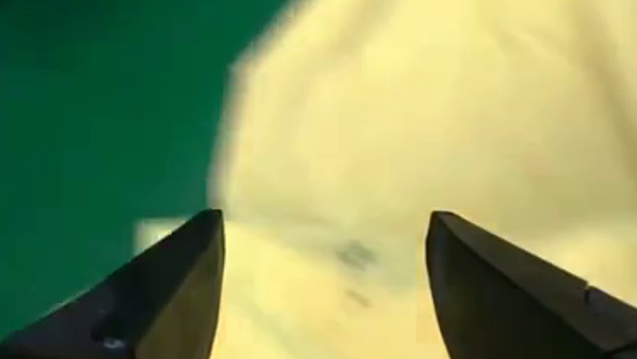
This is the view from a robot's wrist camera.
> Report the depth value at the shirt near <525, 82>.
About 25 cm.
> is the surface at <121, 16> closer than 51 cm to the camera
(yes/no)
Yes.
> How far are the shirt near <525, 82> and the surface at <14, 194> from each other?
About 26 cm.
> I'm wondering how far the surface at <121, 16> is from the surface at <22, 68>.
About 7 cm.
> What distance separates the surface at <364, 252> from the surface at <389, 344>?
About 4 cm.
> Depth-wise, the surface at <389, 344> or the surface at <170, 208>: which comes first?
The surface at <389, 344>.
